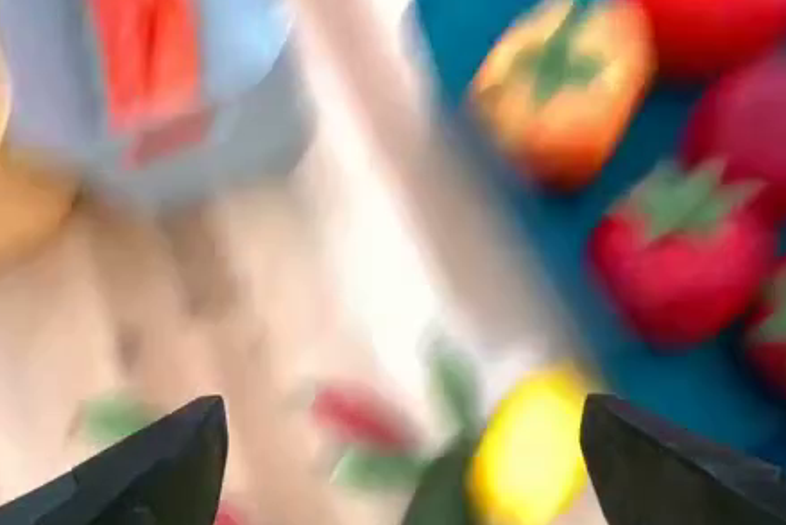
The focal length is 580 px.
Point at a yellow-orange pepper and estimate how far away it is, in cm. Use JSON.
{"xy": [564, 76], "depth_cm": 24.6}
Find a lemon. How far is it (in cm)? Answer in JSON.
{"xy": [529, 466], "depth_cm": 22.9}
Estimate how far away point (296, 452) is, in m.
0.290
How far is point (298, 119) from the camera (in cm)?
30.2
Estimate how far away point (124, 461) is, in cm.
7.6
